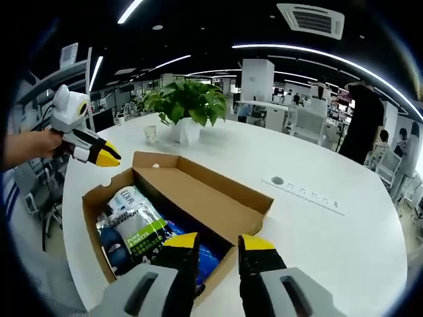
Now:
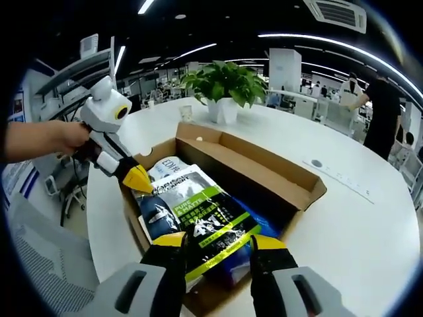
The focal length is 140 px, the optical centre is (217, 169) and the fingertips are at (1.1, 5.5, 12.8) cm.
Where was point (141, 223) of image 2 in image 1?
[103, 251]
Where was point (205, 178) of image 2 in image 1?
[152, 212]
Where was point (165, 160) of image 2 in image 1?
[123, 191]
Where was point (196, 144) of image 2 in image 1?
[150, 174]
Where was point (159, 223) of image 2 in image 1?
[116, 253]
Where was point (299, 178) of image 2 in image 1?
[252, 202]
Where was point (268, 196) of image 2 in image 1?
[206, 230]
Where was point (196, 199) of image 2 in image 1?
[144, 232]
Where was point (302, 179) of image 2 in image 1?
[256, 202]
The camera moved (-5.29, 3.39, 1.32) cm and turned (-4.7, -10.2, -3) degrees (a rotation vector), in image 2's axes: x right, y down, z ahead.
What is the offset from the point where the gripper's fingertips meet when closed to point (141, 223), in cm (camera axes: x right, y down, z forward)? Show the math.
In image 1: (103, 251)
Lens distortion: too large to triangulate
Depth ≈ 15.5 cm
Right of the camera ≈ -10.2 cm
Down from the camera ≈ 7.1 cm
Offset = (right, down, depth) - fingertips = (-10.2, 7.1, 15.5) - (1.1, 5.5, 12.8) = (-11.3, 1.6, 2.7) cm
If I closed now, would that point be between the fingertips? no
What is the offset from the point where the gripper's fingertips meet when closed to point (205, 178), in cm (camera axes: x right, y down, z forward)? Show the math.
In image 1: (152, 212)
Lens distortion: too large to triangulate
Depth ≈ 21.8 cm
Right of the camera = (x - centre x) · depth / focal length = (205 - 217) · 21.8 / 140 = -1.9 cm
Down from the camera = (y - centre y) · depth / focal length = (178 - 169) · 21.8 / 140 = 1.4 cm
Offset = (right, down, depth) - fingertips = (-1.9, 1.4, 21.8) - (1.1, 5.5, 12.8) = (-3.0, -4.1, 9.0) cm
If I closed now, would that point be between the fingertips? no
